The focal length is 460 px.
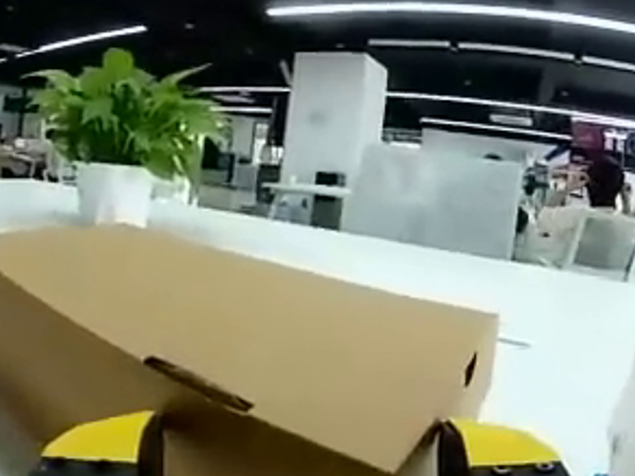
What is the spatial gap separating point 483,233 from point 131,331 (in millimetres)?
1076

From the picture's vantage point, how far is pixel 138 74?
28.89 inches

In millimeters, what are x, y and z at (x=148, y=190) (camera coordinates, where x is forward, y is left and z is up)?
(812, 313, 88)

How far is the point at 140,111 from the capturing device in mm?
720

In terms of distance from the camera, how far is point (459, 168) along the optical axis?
116.7 centimetres

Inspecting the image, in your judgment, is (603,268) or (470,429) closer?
(470,429)

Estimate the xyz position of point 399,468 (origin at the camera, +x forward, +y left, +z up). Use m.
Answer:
(0.091, -0.018, -0.051)

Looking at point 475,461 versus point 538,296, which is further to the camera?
point 538,296

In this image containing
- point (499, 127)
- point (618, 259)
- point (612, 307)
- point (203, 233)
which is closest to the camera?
point (612, 307)

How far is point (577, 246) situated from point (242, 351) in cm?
247.0

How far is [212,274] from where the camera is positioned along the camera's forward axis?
21.1cm

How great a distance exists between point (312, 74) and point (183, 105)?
5363 millimetres

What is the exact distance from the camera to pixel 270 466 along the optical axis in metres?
0.11

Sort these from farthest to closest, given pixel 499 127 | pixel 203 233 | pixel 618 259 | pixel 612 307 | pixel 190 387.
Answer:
pixel 499 127
pixel 618 259
pixel 203 233
pixel 612 307
pixel 190 387

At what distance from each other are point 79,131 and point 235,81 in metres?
5.06

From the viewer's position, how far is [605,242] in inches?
82.51

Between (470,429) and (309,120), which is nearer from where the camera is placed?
(470,429)

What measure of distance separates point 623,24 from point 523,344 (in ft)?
13.70

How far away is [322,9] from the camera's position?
4.14m

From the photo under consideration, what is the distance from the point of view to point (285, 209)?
4.22 m

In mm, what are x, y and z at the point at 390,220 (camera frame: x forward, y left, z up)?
(1213, -195, 45)

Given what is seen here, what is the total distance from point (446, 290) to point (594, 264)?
1970 mm

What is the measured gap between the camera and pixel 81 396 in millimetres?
150
